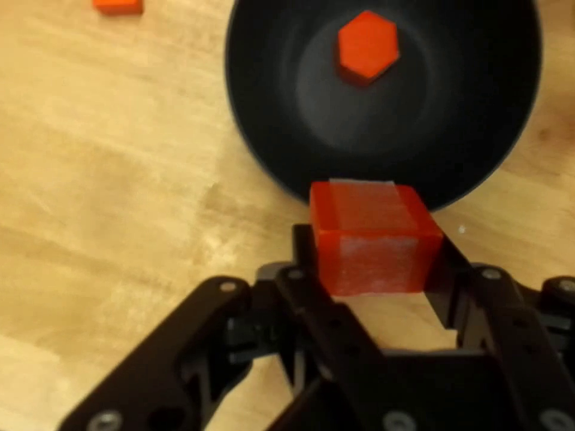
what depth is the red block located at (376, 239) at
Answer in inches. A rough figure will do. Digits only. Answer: 6
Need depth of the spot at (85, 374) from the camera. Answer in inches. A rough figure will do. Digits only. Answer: 13
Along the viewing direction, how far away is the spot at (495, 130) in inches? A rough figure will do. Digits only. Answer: 10
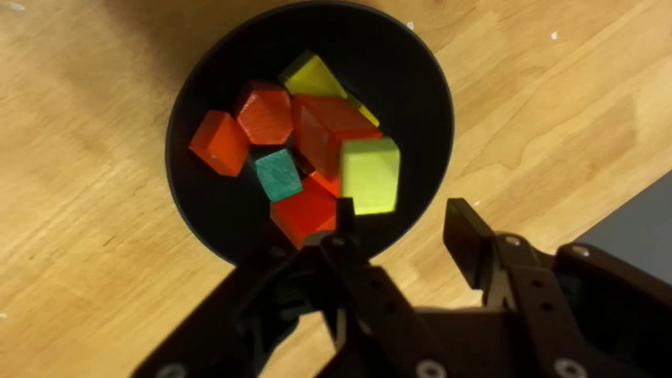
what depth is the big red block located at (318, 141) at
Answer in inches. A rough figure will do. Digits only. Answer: 9
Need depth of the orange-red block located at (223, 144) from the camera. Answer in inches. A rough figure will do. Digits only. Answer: 9
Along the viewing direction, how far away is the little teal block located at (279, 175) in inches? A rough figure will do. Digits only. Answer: 10
